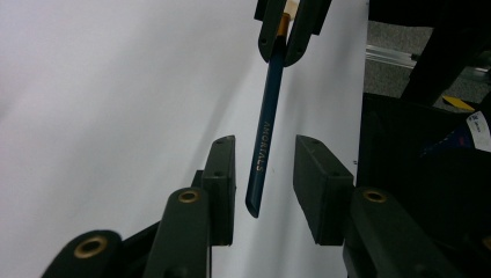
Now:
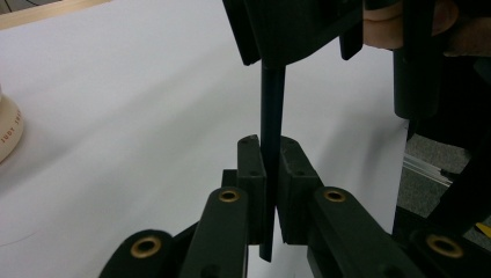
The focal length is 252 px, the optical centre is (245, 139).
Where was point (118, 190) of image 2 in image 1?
[76, 137]
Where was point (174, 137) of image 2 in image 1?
[121, 70]
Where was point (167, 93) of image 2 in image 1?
[99, 24]
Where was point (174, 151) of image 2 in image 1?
[125, 84]
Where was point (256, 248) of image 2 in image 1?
hidden
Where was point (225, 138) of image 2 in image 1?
[177, 58]
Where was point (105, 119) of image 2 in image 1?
[37, 69]
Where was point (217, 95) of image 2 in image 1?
[157, 15]
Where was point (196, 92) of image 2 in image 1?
[132, 16]
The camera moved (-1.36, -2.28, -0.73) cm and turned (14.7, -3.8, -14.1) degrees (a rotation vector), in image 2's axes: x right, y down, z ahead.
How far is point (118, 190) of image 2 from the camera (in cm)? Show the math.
In image 1: (76, 137)
Lens distortion: small
With the camera's turn undone = (76, 137) rotated by (-14.7, 3.8, 14.1) degrees = (95, 162)
Shift in y = 162 − 190 = -28 px
Pixels from centre = 162 − 139 = 23 px
Depth = (focal length × move down − pixels from centre × move ahead) / shift = (252 × (-2.28) − 23 × (-0.73)) / (-28) = (-574.56 − (-16.79)) / (-28) = -557.77 / (-28) = 19.9 cm
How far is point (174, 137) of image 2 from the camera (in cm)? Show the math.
In image 1: (121, 70)
Lens distortion: small
With the camera's turn undone = (121, 70) rotated by (-14.7, 3.8, 14.1) degrees = (158, 113)
Shift in y = 113 − 137 = -24 px
Pixels from centre = 113 − 139 = -26 px
Depth = (focal length × move down − pixels from centre × move ahead) / shift = (252 × (-2.28) − (-26) × (-0.73)) / (-24) = (-574.56 − 18.98) / (-24) = -593.54 / (-24) = 24.7 cm
